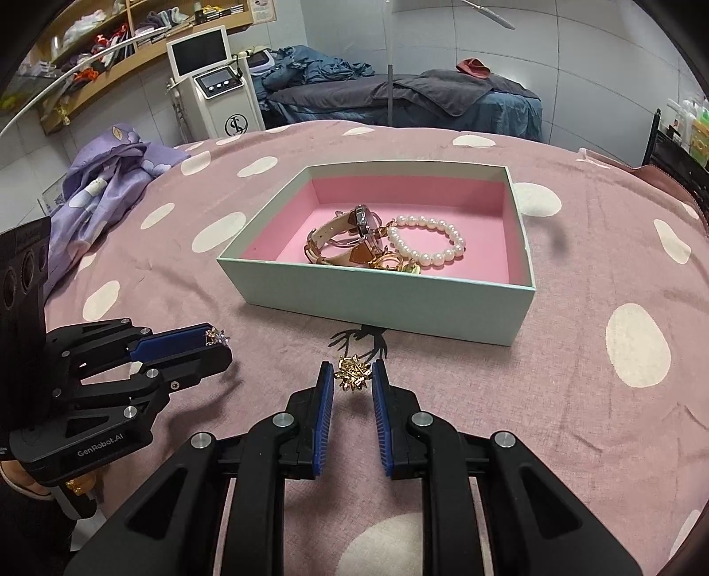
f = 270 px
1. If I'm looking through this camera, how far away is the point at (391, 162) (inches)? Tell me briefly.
In this image, the depth of the point at (391, 162) is roughly 8.9 inches.
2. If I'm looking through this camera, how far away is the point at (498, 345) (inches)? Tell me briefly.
In this image, the depth of the point at (498, 345) is roughly 5.5 inches.
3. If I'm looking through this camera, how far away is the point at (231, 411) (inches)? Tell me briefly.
In this image, the depth of the point at (231, 411) is roughly 5.6 inches.
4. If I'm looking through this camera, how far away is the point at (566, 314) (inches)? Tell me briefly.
In this image, the depth of the point at (566, 314) is roughly 5.5 inches.
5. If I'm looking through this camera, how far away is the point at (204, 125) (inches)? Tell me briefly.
In this image, the depth of the point at (204, 125) is roughly 39.8 inches.
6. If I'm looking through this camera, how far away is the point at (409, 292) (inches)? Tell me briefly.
In this image, the depth of the point at (409, 292) is roughly 5.2 inches.
